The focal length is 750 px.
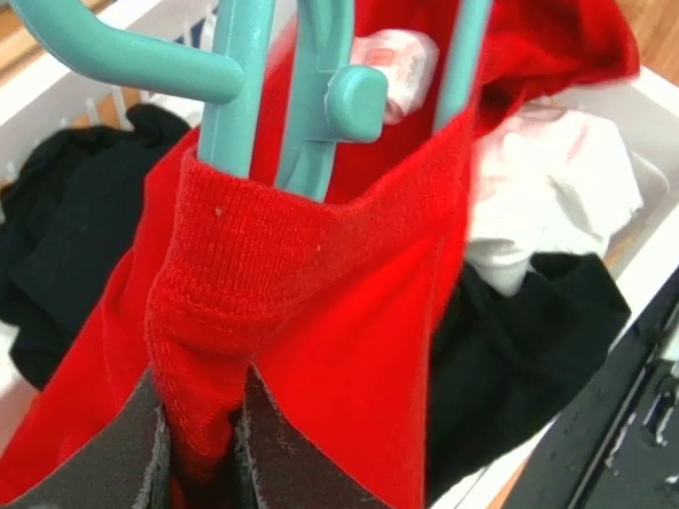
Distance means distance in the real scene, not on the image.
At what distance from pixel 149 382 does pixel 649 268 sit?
1.064ft

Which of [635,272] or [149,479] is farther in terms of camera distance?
[635,272]

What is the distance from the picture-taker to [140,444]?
94mm

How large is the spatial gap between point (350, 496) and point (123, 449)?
0.098 feet

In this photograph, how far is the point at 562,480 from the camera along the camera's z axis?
0.49m

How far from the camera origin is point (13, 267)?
14.21 inches

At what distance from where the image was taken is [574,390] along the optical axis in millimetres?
317

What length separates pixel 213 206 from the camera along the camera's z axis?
0.10 meters

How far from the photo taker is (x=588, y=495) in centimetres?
48.5

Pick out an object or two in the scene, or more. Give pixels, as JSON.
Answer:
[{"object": "t-shirt", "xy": [327, 312]}]

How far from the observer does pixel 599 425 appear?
51.1 centimetres

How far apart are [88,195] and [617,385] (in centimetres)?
36.8

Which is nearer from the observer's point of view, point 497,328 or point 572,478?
point 497,328

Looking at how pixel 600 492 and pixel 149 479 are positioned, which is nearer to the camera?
pixel 149 479

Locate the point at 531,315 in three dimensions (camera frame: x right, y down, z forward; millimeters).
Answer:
(78, 26, 327)

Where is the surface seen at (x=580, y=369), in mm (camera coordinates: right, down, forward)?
(94, 47, 317)

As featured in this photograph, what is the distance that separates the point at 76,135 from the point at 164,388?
13.62 inches

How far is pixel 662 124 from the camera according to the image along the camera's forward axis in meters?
0.44
